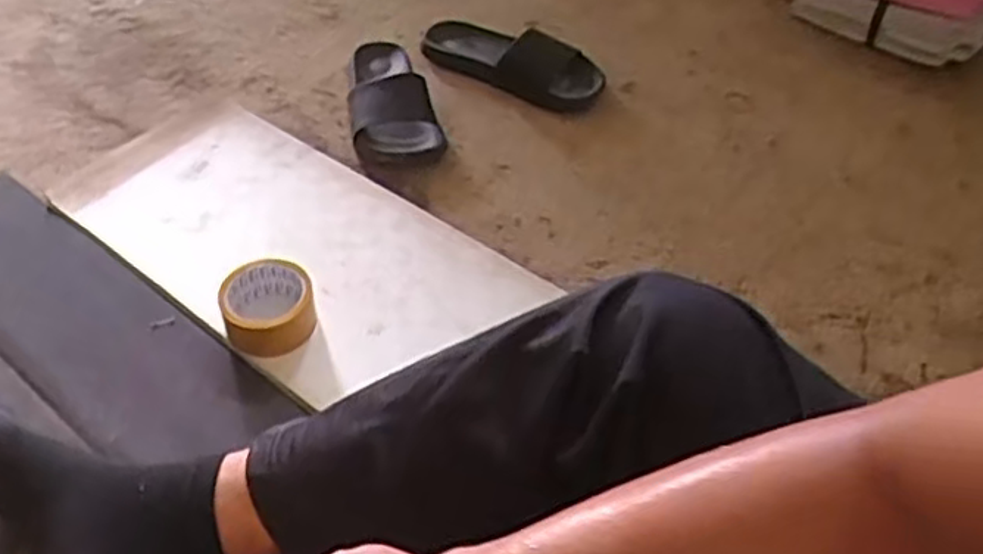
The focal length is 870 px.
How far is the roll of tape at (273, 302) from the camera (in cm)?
89.2
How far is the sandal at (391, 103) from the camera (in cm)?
117.4
